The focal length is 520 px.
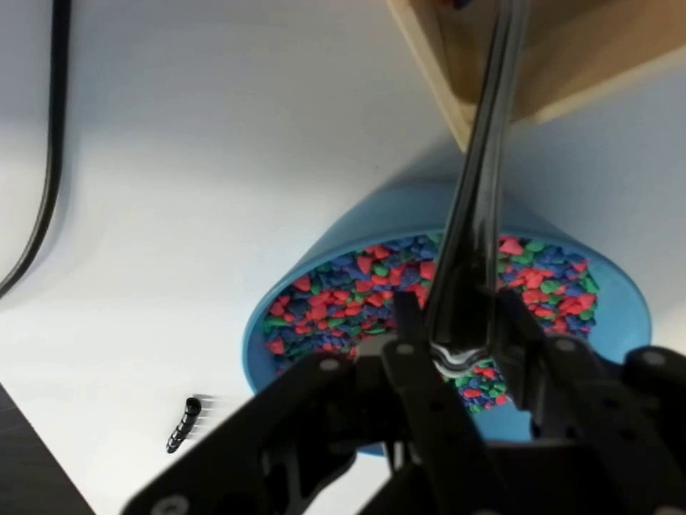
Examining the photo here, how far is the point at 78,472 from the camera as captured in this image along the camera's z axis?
48.2 centimetres

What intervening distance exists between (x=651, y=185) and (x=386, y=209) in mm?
133

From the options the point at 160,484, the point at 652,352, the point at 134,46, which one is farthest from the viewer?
the point at 134,46

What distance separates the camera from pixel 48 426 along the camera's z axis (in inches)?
16.52

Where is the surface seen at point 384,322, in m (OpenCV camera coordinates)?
(0.021, 0.033, 0.260)

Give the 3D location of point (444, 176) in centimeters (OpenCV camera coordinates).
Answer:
(4.7, -3.8, 24.1)

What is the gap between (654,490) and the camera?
0.235 ft

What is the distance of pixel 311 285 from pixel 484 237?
8.9 centimetres

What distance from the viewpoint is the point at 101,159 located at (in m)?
0.239

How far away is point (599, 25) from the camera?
16.8 centimetres

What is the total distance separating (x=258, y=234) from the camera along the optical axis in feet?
0.884

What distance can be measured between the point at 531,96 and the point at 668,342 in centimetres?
24.6

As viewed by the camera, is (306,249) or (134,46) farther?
(306,249)

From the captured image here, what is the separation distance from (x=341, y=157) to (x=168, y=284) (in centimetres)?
13.1

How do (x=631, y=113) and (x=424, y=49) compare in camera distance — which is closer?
(x=424, y=49)

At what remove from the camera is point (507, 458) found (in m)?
0.088

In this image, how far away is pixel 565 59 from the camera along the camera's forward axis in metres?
0.165

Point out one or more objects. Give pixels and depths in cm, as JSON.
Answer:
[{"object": "bowl", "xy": [625, 322], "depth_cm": 21.8}, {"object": "silver handle", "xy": [479, 172], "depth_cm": 14.6}]
